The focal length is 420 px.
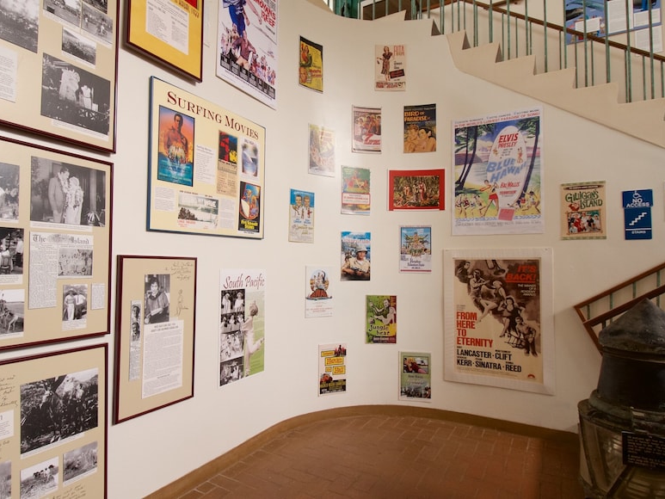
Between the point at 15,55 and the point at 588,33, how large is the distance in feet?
15.4

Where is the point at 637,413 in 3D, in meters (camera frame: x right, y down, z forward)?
(0.95, 0.52, 1.42)

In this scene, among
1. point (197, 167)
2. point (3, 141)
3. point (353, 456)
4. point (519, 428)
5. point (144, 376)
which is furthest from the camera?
point (519, 428)

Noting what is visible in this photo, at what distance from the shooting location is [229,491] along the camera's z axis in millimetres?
2384

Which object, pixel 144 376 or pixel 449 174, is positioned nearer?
pixel 144 376

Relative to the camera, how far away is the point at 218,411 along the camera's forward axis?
261 cm

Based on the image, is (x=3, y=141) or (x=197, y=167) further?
(x=197, y=167)

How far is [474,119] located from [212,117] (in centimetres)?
238

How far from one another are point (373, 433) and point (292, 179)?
2140 mm

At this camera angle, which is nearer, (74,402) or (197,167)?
(74,402)

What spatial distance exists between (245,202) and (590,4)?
4066mm

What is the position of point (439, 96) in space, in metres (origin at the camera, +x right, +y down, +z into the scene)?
(0.95, -1.39, 3.91)

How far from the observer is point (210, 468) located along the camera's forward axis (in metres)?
2.52

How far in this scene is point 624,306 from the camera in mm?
3175

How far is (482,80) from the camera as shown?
3806mm

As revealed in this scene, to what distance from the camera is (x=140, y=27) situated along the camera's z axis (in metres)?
2.01

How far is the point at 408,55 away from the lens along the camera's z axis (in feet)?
13.0

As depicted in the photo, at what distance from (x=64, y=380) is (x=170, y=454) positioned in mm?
855

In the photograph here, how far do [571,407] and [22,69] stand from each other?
4.09 meters

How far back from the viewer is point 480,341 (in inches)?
146

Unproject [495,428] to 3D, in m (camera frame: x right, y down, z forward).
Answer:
(1.33, 1.49, 3.63)

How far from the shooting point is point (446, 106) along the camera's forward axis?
12.8 ft

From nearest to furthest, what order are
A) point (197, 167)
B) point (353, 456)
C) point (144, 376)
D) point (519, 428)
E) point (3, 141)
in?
point (3, 141)
point (144, 376)
point (197, 167)
point (353, 456)
point (519, 428)
